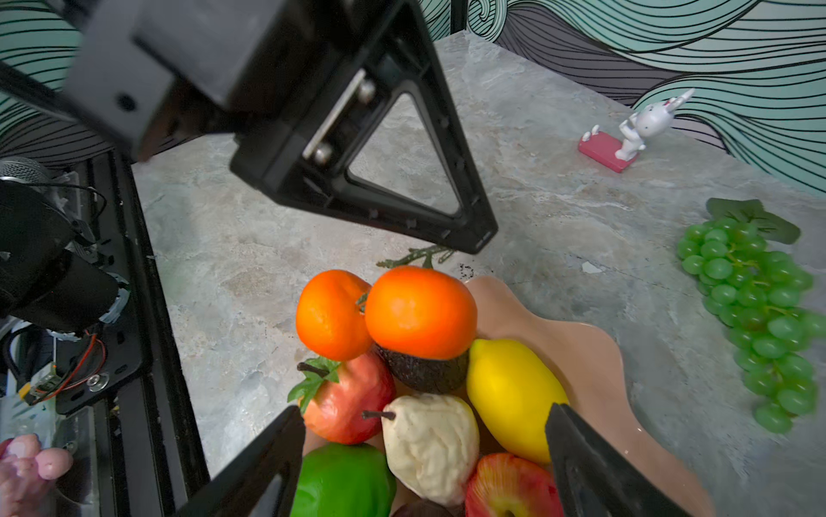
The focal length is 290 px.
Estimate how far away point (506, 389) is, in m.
0.195
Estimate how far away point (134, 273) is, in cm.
34.0
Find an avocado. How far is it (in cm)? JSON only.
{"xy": [428, 375], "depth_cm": 19.5}
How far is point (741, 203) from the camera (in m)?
0.279
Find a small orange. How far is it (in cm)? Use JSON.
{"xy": [420, 309], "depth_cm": 9.6}
